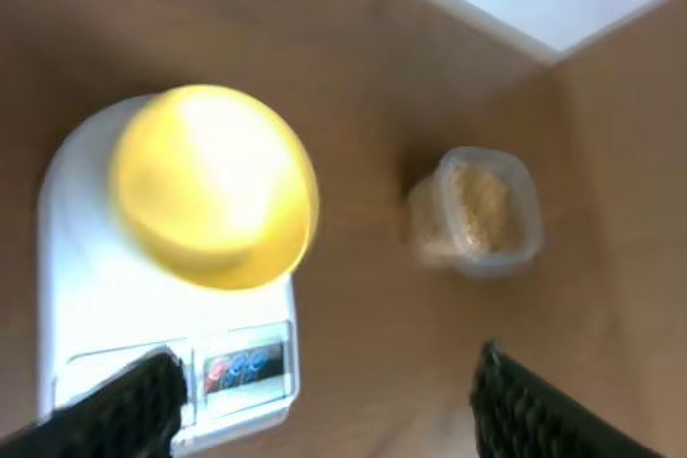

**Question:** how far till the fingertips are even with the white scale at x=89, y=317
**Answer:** 11.1 centimeters

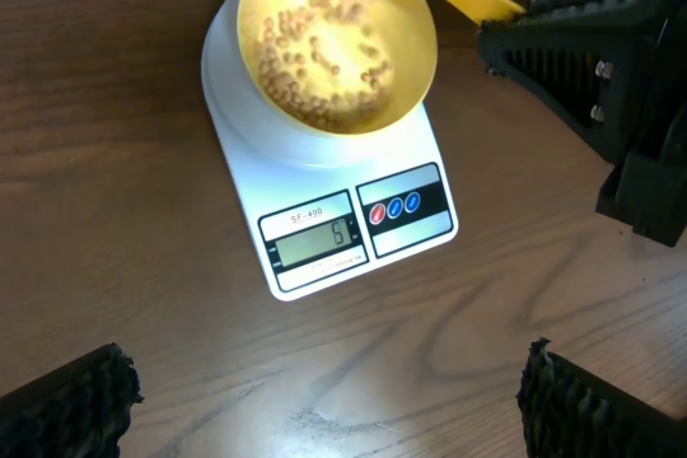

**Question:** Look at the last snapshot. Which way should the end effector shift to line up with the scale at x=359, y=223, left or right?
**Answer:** right

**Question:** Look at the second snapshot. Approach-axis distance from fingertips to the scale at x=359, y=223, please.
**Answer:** 19.9 centimeters

